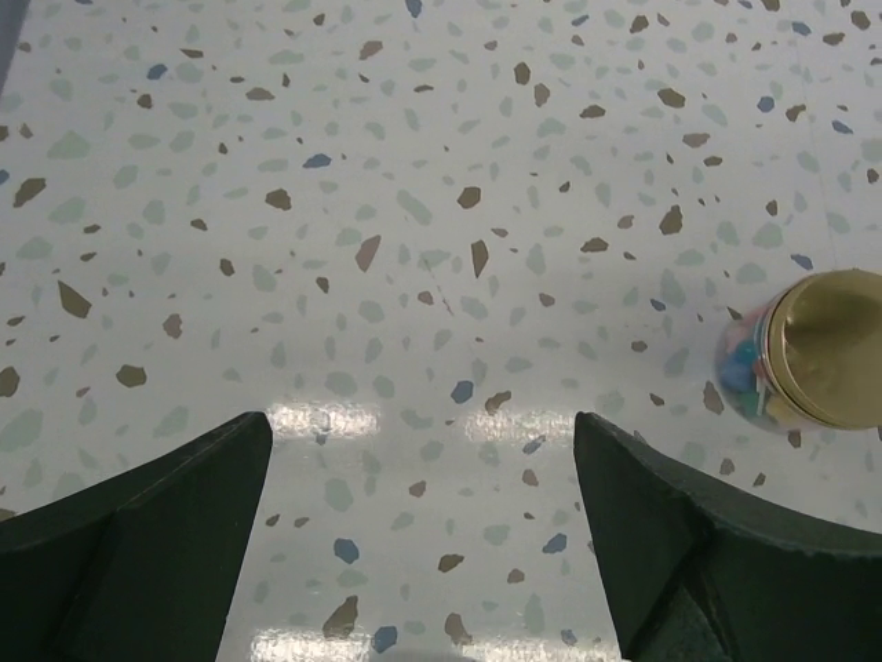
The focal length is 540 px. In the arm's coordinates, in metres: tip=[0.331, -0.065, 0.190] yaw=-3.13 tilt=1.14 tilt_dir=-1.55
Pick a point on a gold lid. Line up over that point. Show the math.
Gold lid: pixel (824, 324)
Spot straight below the gripper: (431, 464)
Error right in the image ≈ 0.210 m
Error up in the image ≈ 0.069 m
Image right, in the arm's axes = (cos(yaw), sin(yaw)) = (cos(-3.13), sin(-3.13)) = (-1.000, -0.012)
Image up, in the arm's axes = (-sin(yaw), cos(yaw)) = (0.012, -1.000)
Move = error right · image right + error up · image up = 0.210 · (-1.000, -0.012) + 0.069 · (0.012, -1.000) = (-0.209, -0.072) m
Goal = tip + move = (0.331, -0.065) + (-0.209, -0.072) = (0.122, -0.137) m
Length of the move = √((-0.209)² + (-0.072)²) = 0.221 m
Lined up before the move (within 0.02 m)? 0.221 ≥ 0.02, so no
